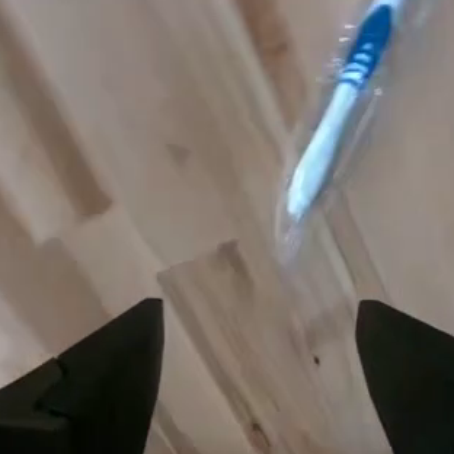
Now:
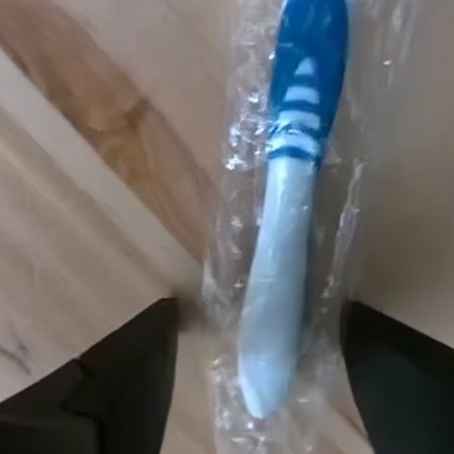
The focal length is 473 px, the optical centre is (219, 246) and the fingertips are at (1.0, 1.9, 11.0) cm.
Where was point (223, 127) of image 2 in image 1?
[322, 60]
